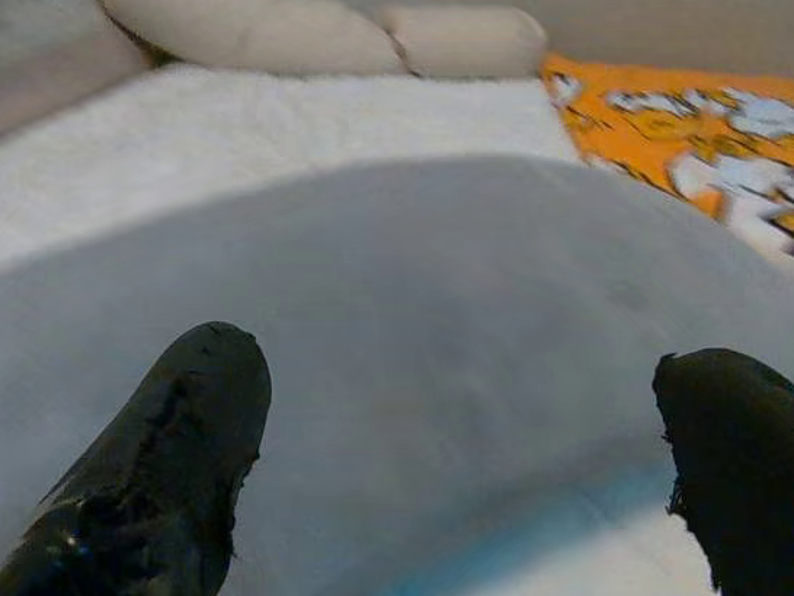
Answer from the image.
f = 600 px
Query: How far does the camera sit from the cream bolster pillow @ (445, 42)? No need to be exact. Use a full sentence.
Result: The distance from the camera to the cream bolster pillow @ (445, 42) is 95cm.
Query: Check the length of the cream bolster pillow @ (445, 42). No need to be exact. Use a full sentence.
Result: In the real world, the longest dimension of the cream bolster pillow @ (445, 42) is about 25cm.
